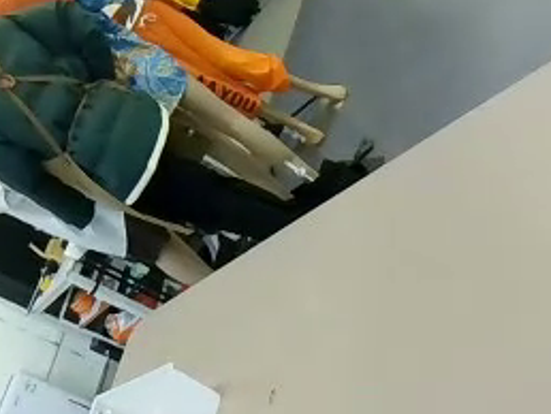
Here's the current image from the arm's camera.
Which is the more faraway one, point (233, 287) or point (146, 327)?
A. point (146, 327) B. point (233, 287)
Answer: A
does point (58, 216) sit further than 3.6m away from the lens
A. Yes B. No
Answer: B
distance from camera to point (77, 391)?
A. 4.32m B. 1.86m C. 2.83m D. 1.22m
Answer: A
How distant is point (206, 304) from point (77, 391)?
A. 3.54m B. 2.39m
Answer: A
How far back is point (206, 304) relative to point (458, 246), as seen by the camera?
A. 0.96m B. 0.45m C. 2.05m
Answer: B
Tell me if point (156, 257) is nearer to the camera than 4m.
A. No B. Yes
Answer: B
Give the 3D distance separating point (146, 327) and point (458, 246).
A. 0.44m B. 0.76m
Answer: B
Taking depth into account, what's the distance between point (58, 216) and point (156, 257)?
A. 0.20m B. 0.31m C. 0.13m D. 0.48m
Answer: D
